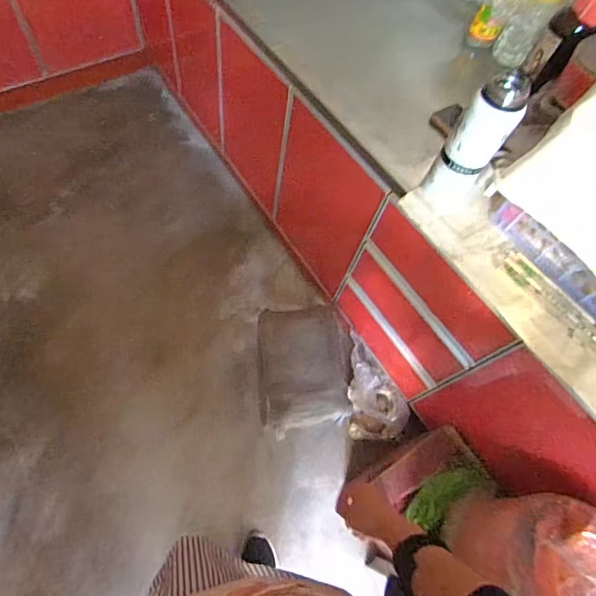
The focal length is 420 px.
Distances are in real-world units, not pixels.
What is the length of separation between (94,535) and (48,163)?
1.427m

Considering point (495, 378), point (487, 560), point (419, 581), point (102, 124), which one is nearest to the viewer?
point (419, 581)

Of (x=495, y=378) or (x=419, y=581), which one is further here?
(x=495, y=378)

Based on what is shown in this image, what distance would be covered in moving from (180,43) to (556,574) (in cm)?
174.8

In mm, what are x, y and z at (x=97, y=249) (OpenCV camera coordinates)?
(-767, -187, 1509)

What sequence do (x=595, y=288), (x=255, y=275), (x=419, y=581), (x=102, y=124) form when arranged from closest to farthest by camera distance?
(x=419, y=581), (x=595, y=288), (x=255, y=275), (x=102, y=124)

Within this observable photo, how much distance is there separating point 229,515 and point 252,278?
72.1cm

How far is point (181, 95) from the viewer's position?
5.185 ft

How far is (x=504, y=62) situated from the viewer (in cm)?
96.0

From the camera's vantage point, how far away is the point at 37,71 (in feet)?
5.035

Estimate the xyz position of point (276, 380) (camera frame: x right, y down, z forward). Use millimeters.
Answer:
(-70, 225, 1198)

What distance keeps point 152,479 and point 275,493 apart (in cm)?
35.1

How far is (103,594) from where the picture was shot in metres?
1.072

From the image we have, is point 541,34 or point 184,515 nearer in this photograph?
point 541,34

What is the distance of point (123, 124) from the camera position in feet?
5.589

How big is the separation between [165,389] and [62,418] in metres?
0.334

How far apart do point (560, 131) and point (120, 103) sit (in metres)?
1.709

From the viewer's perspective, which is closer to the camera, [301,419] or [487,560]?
[487,560]

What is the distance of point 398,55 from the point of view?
1062mm

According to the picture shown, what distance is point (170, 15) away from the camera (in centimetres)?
137.5

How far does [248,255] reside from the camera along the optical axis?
152.6cm

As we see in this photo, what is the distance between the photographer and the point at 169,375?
1287mm

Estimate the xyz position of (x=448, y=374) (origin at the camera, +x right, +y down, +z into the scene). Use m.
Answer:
(0.346, 0.176, 1.056)
